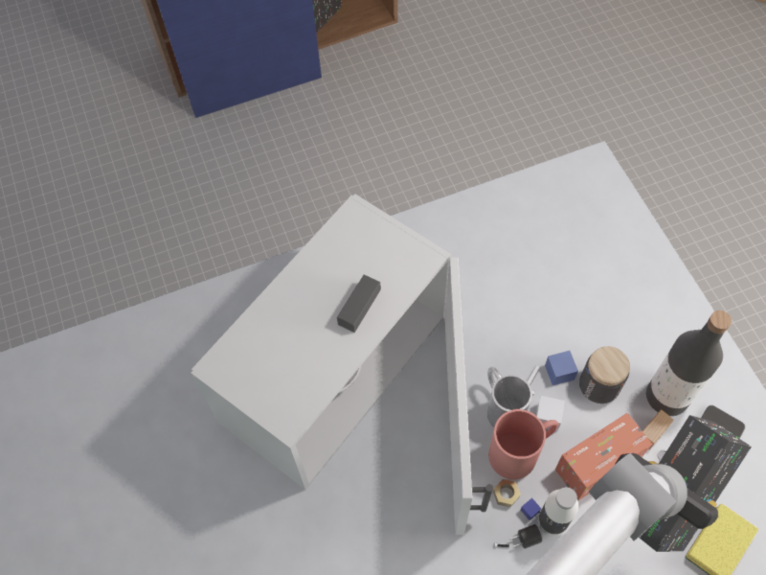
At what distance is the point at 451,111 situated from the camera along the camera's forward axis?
105.11 inches

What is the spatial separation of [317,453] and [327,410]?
0.079 metres

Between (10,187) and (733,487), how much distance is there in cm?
207.5

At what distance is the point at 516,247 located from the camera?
171.5 cm

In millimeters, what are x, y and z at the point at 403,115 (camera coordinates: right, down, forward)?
(61, -510, 2668)

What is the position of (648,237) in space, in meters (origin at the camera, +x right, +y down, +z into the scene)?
(0.508, -0.096, 1.718)

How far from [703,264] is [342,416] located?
4.233 ft

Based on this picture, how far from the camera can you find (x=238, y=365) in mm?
1370

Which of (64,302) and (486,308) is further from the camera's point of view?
(64,302)

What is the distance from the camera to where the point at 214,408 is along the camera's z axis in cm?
147.3

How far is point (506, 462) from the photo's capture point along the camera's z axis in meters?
1.437

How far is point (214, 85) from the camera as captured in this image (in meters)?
2.593

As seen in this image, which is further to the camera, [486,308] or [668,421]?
[486,308]

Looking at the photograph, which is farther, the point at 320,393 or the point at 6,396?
the point at 6,396

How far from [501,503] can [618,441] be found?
0.215 m

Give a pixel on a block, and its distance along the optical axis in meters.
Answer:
(658,426), 1.504 meters

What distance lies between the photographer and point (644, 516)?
0.909m

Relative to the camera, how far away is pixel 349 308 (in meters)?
1.380
